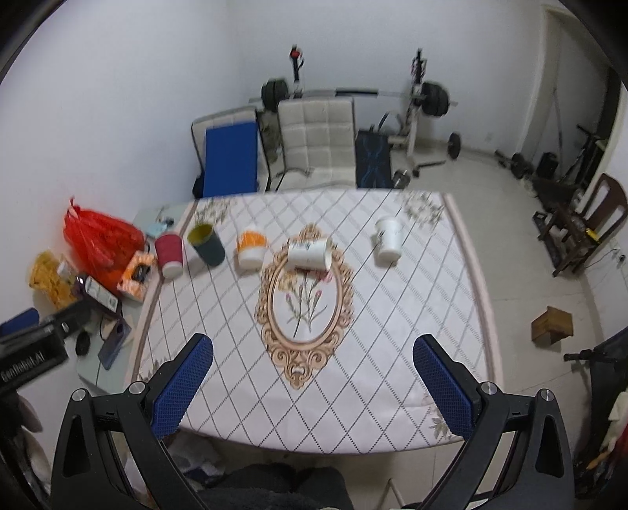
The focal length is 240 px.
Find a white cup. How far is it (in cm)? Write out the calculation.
Position in the image: (308, 255)
Edges: (307, 271), (311, 240)
Span in pixels = sqrt((311 - 307)**2 + (271 - 240)**2) = 31 px
Real span ~ 7.1 cm
Depth = focal length * real span / span in pixels = 240 * 7.1 / 31 = 55.0 cm
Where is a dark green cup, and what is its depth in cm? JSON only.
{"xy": [206, 244], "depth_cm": 54.4}
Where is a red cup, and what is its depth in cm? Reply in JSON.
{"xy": [169, 255], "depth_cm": 57.8}
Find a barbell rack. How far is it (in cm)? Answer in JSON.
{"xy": [415, 98], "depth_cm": 153.2}
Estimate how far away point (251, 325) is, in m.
0.52
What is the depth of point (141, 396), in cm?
6.0
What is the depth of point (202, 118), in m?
1.10
